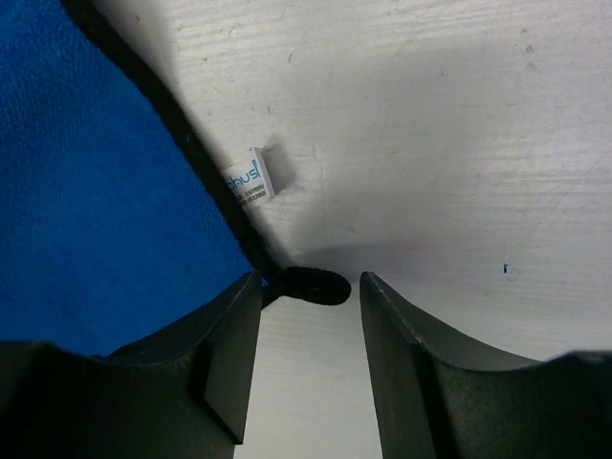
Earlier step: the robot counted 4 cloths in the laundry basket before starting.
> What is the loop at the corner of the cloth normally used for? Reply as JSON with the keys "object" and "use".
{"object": "loop at the corner of the cloth", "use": "hanging the cloth on a hook"}
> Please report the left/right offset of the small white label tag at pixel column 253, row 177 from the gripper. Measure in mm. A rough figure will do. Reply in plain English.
For the fingers to line up with the small white label tag at pixel column 253, row 177, the hand should shift 24 mm left.
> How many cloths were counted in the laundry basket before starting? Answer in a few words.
4 cloths
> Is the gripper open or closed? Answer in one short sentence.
The gripper is open.
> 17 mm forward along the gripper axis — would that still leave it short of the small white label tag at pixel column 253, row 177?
Yep
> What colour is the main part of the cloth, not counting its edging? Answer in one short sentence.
The main part of the cloth is blue.
